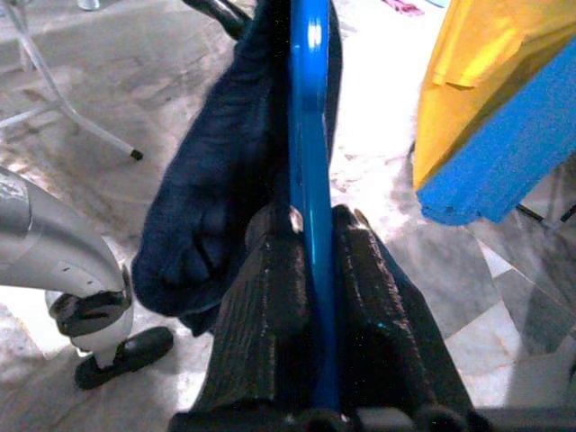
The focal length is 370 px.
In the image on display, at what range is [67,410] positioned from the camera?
68.7 centimetres

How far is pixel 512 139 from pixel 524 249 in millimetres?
590

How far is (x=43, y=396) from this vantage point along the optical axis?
694 millimetres

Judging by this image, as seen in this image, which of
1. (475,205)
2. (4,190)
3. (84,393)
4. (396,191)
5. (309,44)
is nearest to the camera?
(309,44)

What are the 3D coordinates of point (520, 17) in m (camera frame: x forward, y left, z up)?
(0.694, -0.447, 0.375)

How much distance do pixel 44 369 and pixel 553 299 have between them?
4.291ft

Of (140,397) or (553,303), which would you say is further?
(553,303)

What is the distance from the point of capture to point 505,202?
917 mm

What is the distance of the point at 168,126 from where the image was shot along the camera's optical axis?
1.206 meters

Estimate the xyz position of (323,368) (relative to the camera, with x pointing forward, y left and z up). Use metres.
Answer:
(0.067, -0.007, -0.029)

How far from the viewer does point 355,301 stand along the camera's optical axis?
0.063 metres

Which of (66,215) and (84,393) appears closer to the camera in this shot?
(66,215)

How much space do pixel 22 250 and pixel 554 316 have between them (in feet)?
4.068

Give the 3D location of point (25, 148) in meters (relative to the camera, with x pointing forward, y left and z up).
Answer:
(1.039, 0.758, 0.183)

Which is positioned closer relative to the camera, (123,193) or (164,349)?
(164,349)

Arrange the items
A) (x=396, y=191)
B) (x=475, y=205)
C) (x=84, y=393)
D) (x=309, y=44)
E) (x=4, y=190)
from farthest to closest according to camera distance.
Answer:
1. (x=396, y=191)
2. (x=475, y=205)
3. (x=84, y=393)
4. (x=4, y=190)
5. (x=309, y=44)

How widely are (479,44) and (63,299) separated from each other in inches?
32.80

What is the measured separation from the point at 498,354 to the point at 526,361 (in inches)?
2.92

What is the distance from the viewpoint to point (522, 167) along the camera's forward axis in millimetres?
817

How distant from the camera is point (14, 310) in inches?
30.54

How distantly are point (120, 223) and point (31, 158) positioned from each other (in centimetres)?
34.9

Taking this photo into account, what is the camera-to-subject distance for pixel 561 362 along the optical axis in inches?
36.91

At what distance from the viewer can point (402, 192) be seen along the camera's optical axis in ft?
3.987
